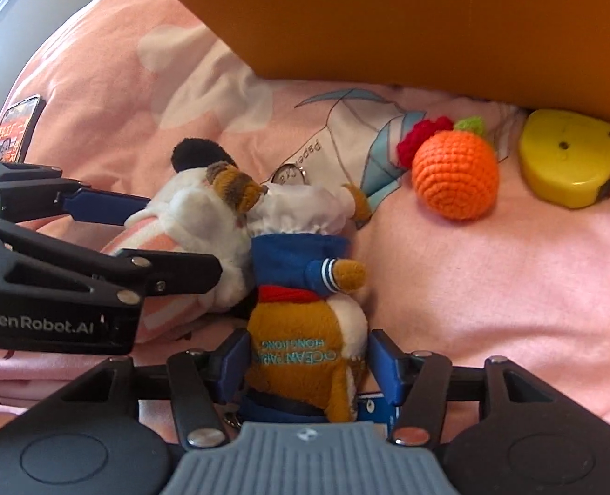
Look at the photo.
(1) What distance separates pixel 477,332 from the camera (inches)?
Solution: I'd estimate 4.8 in.
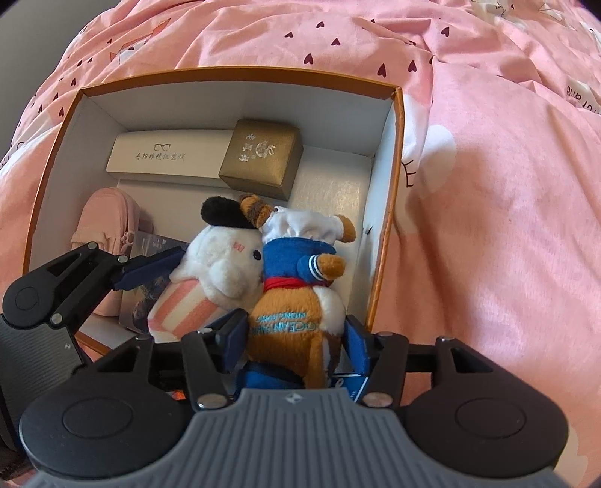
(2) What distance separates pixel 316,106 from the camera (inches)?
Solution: I'd estimate 7.9 in.
